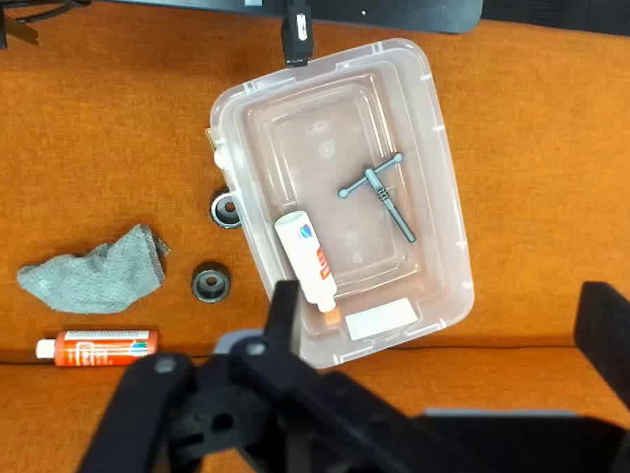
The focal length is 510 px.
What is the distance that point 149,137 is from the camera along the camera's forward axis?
743mm

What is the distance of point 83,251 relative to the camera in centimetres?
78.6

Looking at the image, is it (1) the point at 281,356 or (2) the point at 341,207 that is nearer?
(1) the point at 281,356

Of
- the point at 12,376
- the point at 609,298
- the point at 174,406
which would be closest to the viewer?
the point at 174,406

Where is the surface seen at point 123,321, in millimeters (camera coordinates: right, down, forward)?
(-300, 134, 826)

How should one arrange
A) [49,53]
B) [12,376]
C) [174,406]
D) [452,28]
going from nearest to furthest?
1. [174,406]
2. [452,28]
3. [49,53]
4. [12,376]

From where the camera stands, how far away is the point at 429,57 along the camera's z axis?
685 millimetres

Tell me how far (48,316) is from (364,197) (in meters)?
0.521

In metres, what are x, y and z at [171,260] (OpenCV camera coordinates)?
(-0.221, 0.038, 0.806)

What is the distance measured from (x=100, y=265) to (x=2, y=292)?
16.4 cm

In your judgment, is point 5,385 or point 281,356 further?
point 5,385

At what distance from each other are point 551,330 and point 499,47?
0.472 meters

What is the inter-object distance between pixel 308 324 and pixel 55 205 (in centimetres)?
40.5

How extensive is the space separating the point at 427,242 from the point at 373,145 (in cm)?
16.4

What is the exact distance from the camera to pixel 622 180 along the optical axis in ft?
2.535

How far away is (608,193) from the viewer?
0.776m

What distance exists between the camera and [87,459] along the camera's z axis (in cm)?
8.5

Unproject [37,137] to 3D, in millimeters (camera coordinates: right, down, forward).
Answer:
(-382, -137, 730)

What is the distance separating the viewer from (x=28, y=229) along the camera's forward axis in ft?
2.523

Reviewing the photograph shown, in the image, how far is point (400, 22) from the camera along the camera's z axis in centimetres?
48.3

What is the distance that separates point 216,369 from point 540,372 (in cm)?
82.8

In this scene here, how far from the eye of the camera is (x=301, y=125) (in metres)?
0.719

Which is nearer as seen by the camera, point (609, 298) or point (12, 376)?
point (609, 298)
